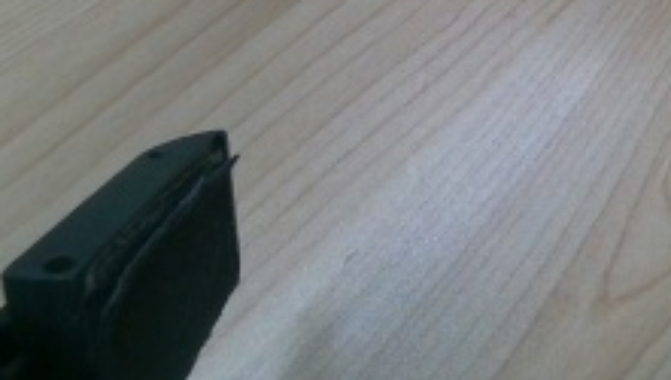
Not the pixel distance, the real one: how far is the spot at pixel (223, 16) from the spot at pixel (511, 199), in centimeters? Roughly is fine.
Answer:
Best guess: 9 centimeters.
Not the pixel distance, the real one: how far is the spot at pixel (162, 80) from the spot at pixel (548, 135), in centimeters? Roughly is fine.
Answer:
Best guess: 10 centimeters.
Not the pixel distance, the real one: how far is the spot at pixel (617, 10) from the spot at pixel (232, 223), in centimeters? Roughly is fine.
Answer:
Best guess: 13 centimeters.
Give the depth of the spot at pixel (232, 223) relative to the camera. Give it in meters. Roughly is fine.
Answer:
I'd say 0.10 meters.
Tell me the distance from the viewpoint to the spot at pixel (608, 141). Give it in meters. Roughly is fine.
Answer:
Roughly 0.16 meters.
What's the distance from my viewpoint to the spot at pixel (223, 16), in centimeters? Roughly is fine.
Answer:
Maybe 18 centimeters.
